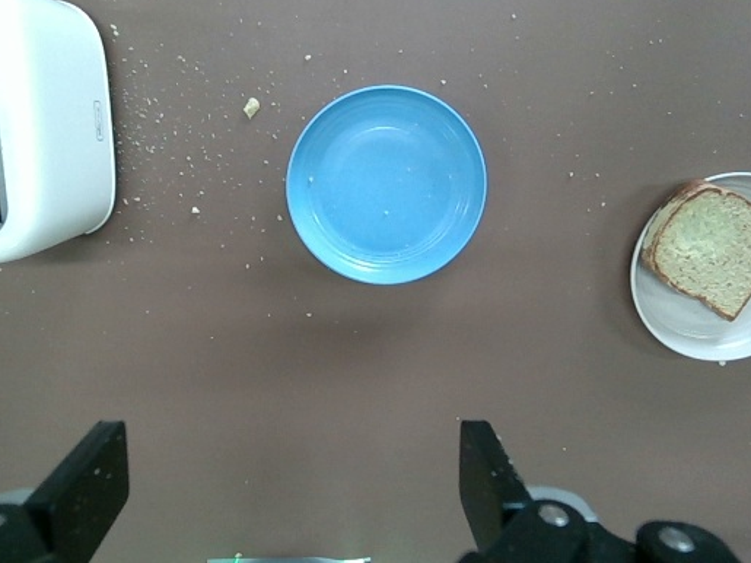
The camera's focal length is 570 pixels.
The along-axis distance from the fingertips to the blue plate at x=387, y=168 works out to 41.8 centimeters.
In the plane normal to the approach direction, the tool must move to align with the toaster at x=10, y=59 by 22.7 centimeters left and 15.8 centimeters up.
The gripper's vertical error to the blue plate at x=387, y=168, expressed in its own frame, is 7.7 centimeters up.
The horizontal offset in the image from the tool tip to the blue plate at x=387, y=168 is 6.6 centimeters right.
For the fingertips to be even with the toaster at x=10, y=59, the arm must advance 26.4 centimeters.
